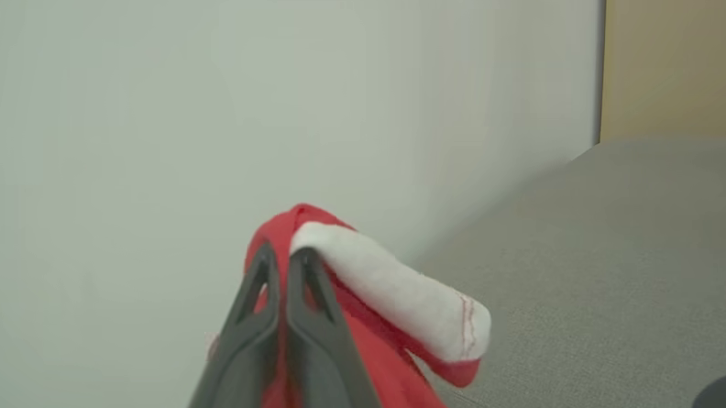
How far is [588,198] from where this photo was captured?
2.747ft

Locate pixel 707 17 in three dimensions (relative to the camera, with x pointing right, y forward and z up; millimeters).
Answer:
(624, 940, 339)

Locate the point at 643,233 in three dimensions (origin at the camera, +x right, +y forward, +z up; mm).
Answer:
(388, 694, -43)

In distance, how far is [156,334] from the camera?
54.0 cm

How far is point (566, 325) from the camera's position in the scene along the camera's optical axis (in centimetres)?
53.6

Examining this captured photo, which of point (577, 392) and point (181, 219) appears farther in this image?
point (181, 219)

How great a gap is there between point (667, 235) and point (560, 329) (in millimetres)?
262

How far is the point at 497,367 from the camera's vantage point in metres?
0.498

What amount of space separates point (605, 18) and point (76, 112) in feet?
3.563

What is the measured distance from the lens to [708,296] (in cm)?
54.8

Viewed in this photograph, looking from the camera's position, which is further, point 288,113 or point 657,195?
point 657,195

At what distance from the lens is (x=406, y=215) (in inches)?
35.33

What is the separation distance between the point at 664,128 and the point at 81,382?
1186mm

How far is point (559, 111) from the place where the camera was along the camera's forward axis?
1.110 metres

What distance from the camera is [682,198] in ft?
2.526

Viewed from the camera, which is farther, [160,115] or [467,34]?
[467,34]

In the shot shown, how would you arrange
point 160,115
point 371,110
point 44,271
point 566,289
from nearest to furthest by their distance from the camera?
point 44,271 → point 160,115 → point 566,289 → point 371,110

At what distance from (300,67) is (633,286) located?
1.687ft

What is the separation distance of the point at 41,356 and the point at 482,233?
2.179ft

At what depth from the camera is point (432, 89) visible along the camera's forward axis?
86.2cm

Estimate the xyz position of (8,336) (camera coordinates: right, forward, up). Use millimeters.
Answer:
(-377, 405, -140)

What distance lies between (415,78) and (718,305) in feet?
1.757

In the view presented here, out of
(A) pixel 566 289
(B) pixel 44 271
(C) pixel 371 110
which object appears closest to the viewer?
(B) pixel 44 271
